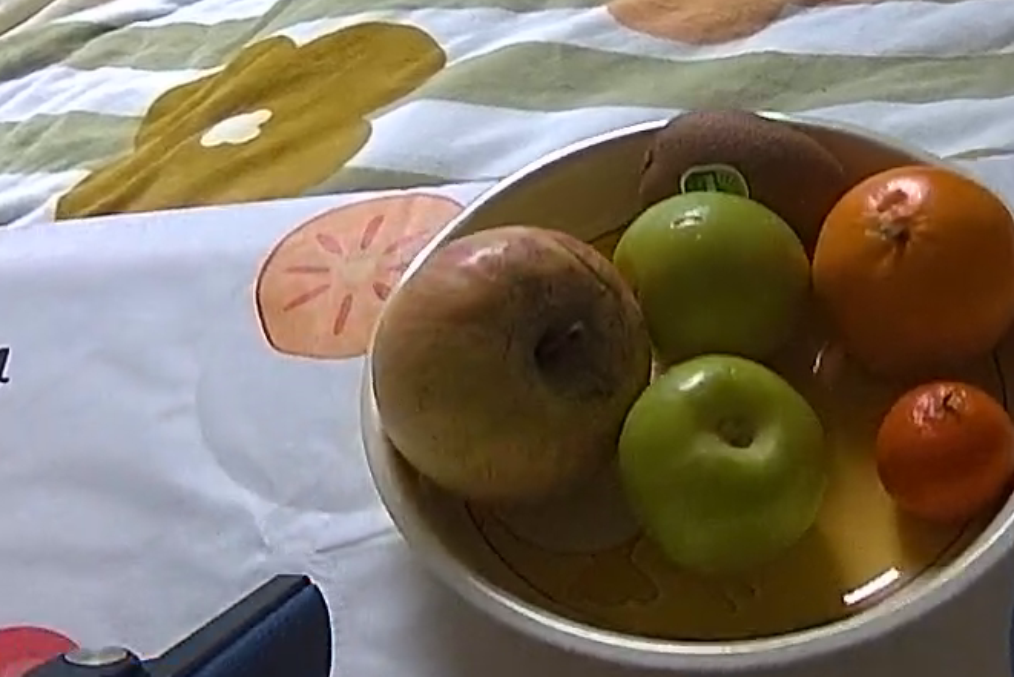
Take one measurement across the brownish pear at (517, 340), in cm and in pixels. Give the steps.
Physical size ~ 7.2 cm
Opposite edges: (445, 489), (570, 233)
Size in pixels = sqrt((570 - 445)**2 + (489 - 233)**2) = 285 px
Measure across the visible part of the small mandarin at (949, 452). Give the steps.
Physical size ~ 3.7 cm
Opposite edges: (887, 490), (1010, 416)
Size in pixels = sqrt((1010 - 887)**2 + (490 - 416)**2) = 144 px
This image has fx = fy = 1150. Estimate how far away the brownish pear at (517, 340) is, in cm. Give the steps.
Depth = focal length * physical size / size in pixels = 1150 * 7.2 / 285 = 29.1 cm
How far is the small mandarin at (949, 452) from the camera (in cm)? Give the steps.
Depth = focal length * physical size / size in pixels = 1150 * 3.7 / 144 = 29.5 cm
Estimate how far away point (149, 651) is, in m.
0.300
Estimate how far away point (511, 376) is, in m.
0.274
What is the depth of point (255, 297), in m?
0.397
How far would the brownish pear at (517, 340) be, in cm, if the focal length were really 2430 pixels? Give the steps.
Depth = focal length * physical size / size in pixels = 2430 * 7.2 / 285 = 61.4 cm
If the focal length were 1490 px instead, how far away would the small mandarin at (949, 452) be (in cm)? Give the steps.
Depth = focal length * physical size / size in pixels = 1490 * 3.7 / 144 = 38.3 cm
